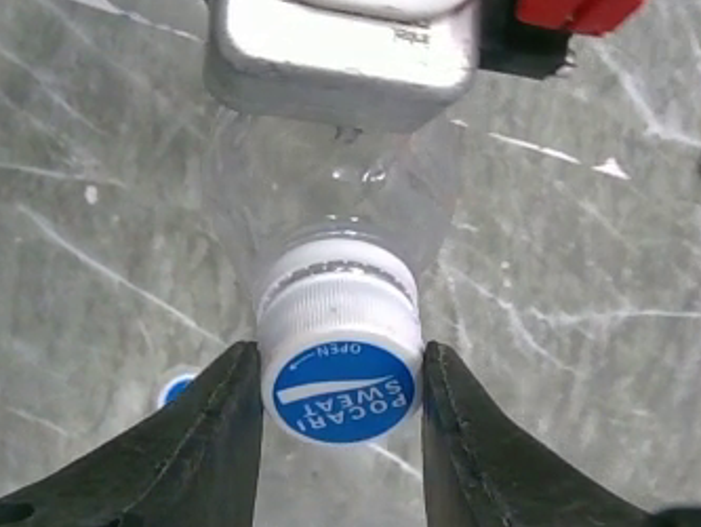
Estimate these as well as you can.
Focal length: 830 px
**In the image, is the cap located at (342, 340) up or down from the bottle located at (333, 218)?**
down

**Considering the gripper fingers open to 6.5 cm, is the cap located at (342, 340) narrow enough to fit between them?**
yes

